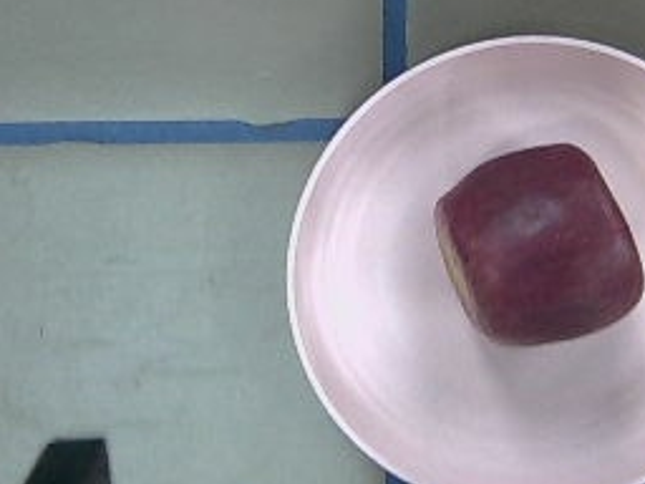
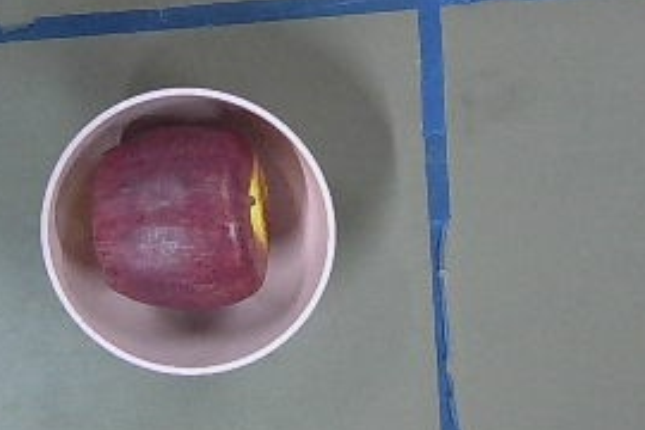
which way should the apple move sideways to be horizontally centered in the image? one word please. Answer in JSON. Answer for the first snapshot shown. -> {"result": "left"}
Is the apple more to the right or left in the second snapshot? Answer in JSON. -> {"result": "left"}
